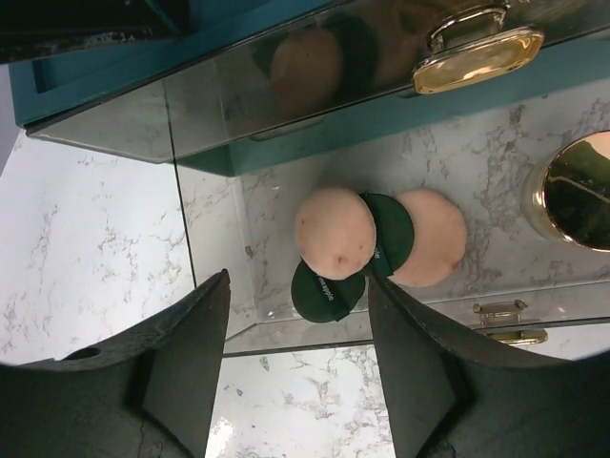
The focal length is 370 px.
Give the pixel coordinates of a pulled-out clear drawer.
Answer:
(285, 329)

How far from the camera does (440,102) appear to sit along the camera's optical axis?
238 millimetres

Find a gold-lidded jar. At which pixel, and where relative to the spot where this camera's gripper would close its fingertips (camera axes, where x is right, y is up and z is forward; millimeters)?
(577, 191), offset (129, 39, 22)

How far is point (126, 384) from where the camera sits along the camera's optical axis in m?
0.06

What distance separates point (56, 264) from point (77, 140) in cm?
26.3

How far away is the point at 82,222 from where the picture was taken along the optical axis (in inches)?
13.84

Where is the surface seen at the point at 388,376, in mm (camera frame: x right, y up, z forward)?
(27, -46, 116)

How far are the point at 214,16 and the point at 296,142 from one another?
15.7 cm

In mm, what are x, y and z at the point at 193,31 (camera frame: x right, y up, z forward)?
(-35, 63, 117)

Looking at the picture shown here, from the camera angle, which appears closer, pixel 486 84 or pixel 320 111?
pixel 320 111

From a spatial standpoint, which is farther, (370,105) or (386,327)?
(370,105)

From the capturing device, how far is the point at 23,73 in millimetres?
139

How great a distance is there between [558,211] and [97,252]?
356 mm

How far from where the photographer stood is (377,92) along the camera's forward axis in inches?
6.48

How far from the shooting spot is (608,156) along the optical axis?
167mm

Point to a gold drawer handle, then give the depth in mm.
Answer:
(477, 48), 111 mm

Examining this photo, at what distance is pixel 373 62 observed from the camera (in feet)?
0.45

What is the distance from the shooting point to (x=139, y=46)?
0.12m

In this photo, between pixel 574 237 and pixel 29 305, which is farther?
pixel 29 305

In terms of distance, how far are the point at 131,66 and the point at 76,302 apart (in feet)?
1.00
